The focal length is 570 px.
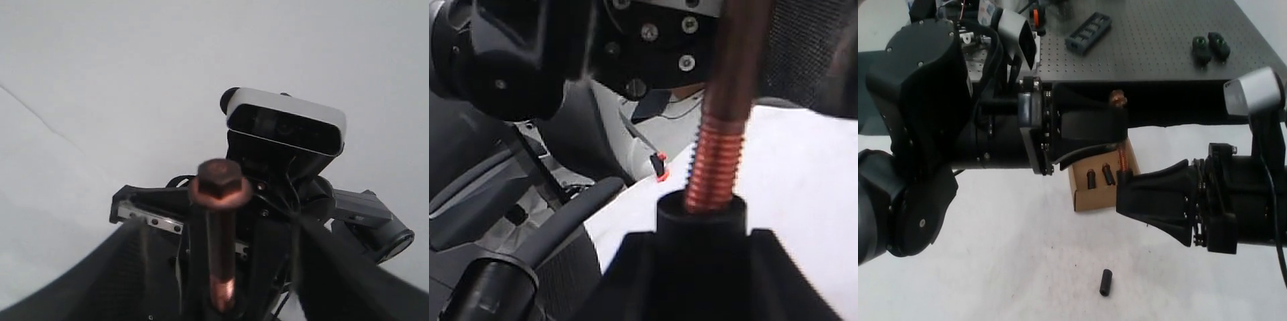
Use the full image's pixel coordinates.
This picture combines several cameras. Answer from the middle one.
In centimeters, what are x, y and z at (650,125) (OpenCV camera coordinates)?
(3.9, -20.2, 325.7)

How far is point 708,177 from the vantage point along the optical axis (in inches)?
4.06

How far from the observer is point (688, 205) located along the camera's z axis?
0.105 m

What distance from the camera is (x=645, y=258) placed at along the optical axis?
10.4 cm

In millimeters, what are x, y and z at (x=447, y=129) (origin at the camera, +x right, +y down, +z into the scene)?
(-665, -110, 2020)

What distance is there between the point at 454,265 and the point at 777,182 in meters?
0.317

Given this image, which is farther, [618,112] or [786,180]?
[618,112]

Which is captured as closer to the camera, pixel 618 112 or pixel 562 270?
pixel 562 270

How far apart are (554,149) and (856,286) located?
1150 millimetres

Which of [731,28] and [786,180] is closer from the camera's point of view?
[731,28]

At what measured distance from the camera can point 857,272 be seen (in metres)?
0.441

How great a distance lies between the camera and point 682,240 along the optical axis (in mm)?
101

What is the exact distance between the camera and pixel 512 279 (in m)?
0.505

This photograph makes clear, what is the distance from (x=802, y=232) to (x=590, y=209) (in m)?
0.515

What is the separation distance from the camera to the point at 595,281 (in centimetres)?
69.5

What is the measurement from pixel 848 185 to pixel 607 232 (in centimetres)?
33.7

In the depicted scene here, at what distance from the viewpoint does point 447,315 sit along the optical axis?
0.459 metres
